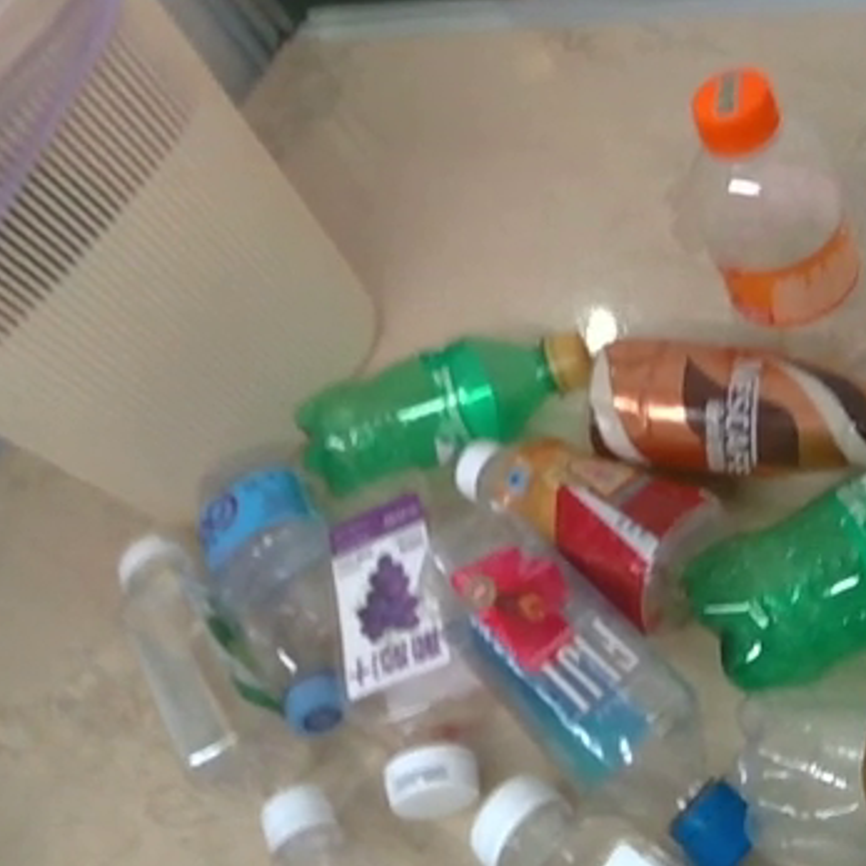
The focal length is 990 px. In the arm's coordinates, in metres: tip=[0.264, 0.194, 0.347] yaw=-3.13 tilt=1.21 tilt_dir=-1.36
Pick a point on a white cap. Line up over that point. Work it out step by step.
White cap: at (433, 779)
Where the gripper would land: below the image
Gap right in the image ≈ -0.149 m
Gap up in the image ≈ 0.091 m
Image right, in the arm's axes = (cos(yaw), sin(yaw)) = (cos(-3.13), sin(-3.13)) = (-1.000, -0.012)
Image up, in the arm's axes = (-sin(yaw), cos(yaw)) = (0.012, -1.000)
Move = gap right × image right + gap up × image up = -0.149 × (-1.000, -0.012) + 0.091 × (0.012, -1.000) = (0.150, -0.089) m
Goal = tip + move = (0.264, 0.194) + (0.150, -0.089) = (0.414, 0.105) m
Length of the move = √(0.150² + (-0.089)²) = 0.174 m
Lined up to begin with (within 0.02 m)? 0.174 ≥ 0.02, so no
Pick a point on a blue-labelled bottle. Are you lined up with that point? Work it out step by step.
Blue-labelled bottle: at (572, 667)
Where the gripper would land: below the image
Gap right in the image ≈ -0.075 m
Gap up in the image ≈ 0.116 m
Image right, in the arm's axes = (cos(yaw), sin(yaw)) = (cos(-3.13), sin(-3.13)) = (-1.000, -0.012)
Image up, in the arm's axes = (-sin(yaw), cos(yaw)) = (0.012, -1.000)
Move = gap right × image right + gap up × image up = -0.075 × (-1.000, -0.012) + 0.116 × (0.012, -1.000) = (0.076, -0.115) m
Goal = tip + move = (0.264, 0.194) + (0.076, -0.115) = (0.340, 0.079) m
Length of the move = √(0.076² + (-0.115)²) = 0.138 m
Lined up (within 0.02 m)? 0.138 ≥ 0.02, so no
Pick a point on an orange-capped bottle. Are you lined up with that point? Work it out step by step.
Orange-capped bottle: at (764, 210)
Where the gripper would land: below the image
Gap right in the image ≈ 0.041 m
Gap up in the image ≈ 0.262 m
Image right, in the arm's axes = (cos(yaw), sin(yaw)) = (cos(-3.13), sin(-3.13)) = (-1.000, -0.012)
Image up, in the arm's axes = (-sin(yaw), cos(yaw)) = (0.012, -1.000)
Move = gap right × image right + gap up × image up = 0.041 × (-1.000, -0.012) + 0.262 × (0.012, -1.000) = (-0.038, -0.262) m
Goal = tip + move = (0.264, 0.194) + (-0.038, -0.262) = (0.226, -0.068) m
Length of the move = √((-0.038)² + (-0.262)²) = 0.265 m
Lined up (within 0.02 m)? 0.265 ≥ 0.02, so no
